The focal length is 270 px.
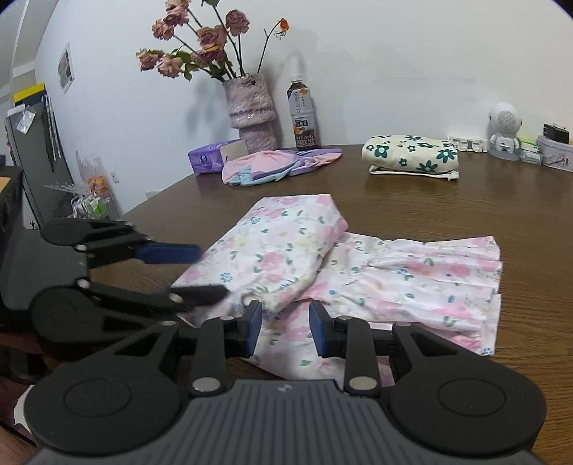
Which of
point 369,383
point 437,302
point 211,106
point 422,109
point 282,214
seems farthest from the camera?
point 211,106

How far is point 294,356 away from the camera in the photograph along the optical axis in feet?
0.538

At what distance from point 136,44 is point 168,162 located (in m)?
0.642

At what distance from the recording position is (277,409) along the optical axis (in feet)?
0.156

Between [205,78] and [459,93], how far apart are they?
817mm

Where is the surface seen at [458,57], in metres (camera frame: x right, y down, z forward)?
(0.413, -0.443, 0.425)

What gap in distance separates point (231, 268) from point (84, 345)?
0.452ft

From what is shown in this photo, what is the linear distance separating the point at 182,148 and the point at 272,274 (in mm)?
1034

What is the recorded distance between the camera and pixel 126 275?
0.319m

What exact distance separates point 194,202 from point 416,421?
524mm

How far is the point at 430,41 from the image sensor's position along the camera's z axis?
43.8cm

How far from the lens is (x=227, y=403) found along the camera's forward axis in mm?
49

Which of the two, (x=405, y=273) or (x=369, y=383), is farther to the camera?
(x=405, y=273)

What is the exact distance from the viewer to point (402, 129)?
61.0cm

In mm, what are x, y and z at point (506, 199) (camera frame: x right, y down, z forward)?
(326, -62, 293)

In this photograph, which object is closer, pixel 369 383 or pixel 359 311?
pixel 369 383

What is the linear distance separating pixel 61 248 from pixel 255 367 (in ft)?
0.546

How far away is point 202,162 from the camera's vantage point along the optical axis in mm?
667

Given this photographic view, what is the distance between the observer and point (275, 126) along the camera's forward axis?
785 millimetres

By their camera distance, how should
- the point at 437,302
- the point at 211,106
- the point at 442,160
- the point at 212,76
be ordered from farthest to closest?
1. the point at 211,106
2. the point at 212,76
3. the point at 442,160
4. the point at 437,302

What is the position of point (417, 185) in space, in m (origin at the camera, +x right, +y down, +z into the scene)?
(0.208, -0.089, 0.381)

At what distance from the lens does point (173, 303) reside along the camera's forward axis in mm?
156

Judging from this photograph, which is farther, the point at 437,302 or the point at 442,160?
the point at 442,160
